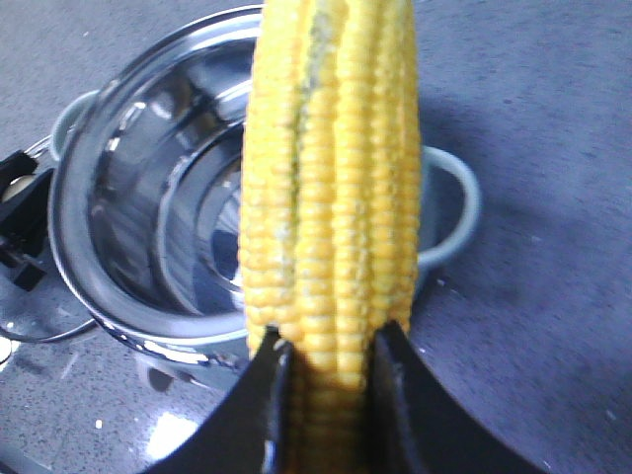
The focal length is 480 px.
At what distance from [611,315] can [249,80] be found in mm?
308

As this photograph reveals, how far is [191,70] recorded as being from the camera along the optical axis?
36.3cm

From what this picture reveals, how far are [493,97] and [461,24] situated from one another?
9.4 centimetres

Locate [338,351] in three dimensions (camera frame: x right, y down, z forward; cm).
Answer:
(0.4, 2.6, 10.0)

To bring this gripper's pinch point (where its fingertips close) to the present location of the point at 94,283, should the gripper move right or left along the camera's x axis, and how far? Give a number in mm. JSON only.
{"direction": "left", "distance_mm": 133}

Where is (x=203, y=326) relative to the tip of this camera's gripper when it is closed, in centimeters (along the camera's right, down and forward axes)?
(-6.1, 2.0, 13.7)

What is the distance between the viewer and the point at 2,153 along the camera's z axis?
55.8cm

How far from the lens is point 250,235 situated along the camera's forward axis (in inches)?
4.20

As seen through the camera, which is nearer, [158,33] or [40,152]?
[40,152]

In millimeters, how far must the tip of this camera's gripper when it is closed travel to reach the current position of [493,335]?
251

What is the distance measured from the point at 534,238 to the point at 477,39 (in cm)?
20.5

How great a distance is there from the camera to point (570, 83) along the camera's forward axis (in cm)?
40.5

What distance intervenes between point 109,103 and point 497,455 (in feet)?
1.140

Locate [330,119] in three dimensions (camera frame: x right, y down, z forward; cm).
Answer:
(0.2, -2.3, 10.3)

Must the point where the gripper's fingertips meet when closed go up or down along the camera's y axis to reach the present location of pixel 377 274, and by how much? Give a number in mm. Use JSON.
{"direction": "up", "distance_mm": 22}

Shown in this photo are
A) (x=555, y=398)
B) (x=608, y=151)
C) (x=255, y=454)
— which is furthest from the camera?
(x=608, y=151)

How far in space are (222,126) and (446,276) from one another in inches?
8.53

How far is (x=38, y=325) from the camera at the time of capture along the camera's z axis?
1.440 ft

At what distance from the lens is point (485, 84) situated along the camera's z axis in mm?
427

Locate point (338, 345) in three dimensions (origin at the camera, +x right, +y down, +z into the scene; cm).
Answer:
(0.4, 2.5, 10.1)

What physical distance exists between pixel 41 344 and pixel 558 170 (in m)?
0.456

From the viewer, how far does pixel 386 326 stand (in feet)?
0.338

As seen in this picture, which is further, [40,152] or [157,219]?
[40,152]

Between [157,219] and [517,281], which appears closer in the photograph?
[517,281]

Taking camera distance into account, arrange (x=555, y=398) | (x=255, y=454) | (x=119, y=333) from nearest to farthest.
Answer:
1. (x=255, y=454)
2. (x=119, y=333)
3. (x=555, y=398)

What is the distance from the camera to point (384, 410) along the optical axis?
78mm

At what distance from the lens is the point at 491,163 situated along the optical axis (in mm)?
392
